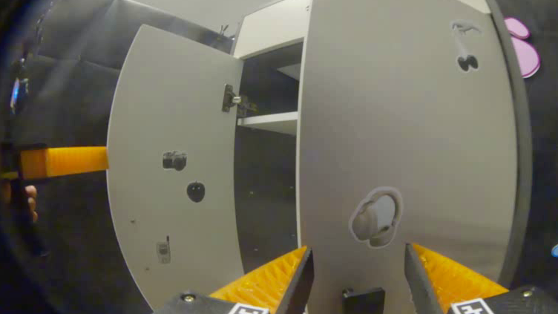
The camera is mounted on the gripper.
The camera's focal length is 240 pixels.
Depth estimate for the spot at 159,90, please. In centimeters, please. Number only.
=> 35.6
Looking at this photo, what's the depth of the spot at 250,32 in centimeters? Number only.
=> 47.9
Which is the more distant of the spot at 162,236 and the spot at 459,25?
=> spot at 162,236
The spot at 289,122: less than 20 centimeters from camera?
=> No.
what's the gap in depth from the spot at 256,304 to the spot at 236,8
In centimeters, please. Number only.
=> 108.6
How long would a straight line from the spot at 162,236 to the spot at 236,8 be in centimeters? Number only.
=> 140.0
